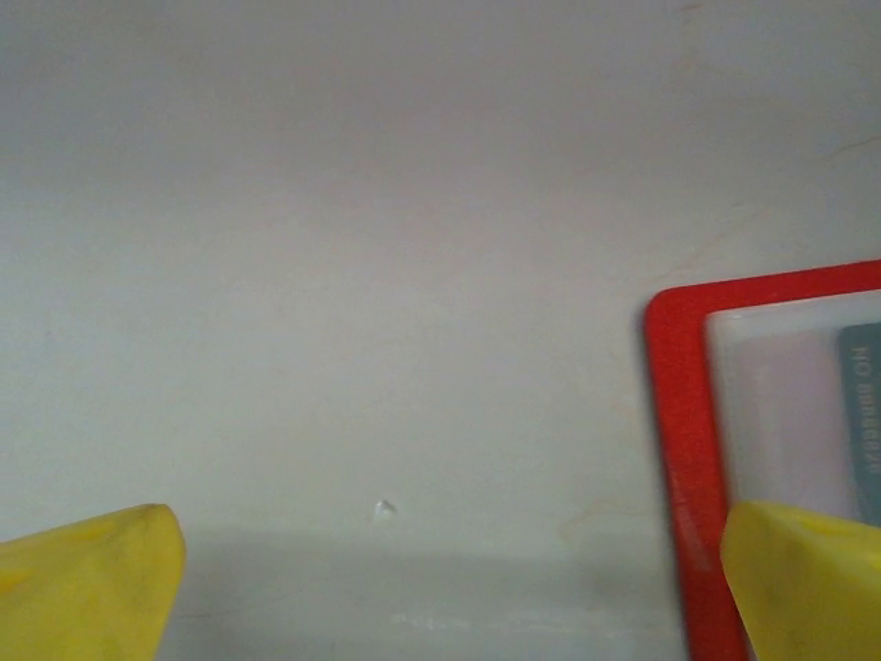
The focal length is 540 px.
Query: Lateral offset direction of the grey-blue VIP card at pixel column 858, row 340 relative to the TCP: left or right?
a: right b: left
Result: a
Query: How far forward, along the gripper's axis, is the grey-blue VIP card at pixel column 858, row 340 from the tips of the jaws?
a: 0.11 meters b: 0.03 meters c: 0.07 meters d: 0.05 meters
Result: b
Query: For the hand to aim right at the grey-blue VIP card at pixel column 858, row 340, up or down according to its camera?
a: up b: down
Result: a
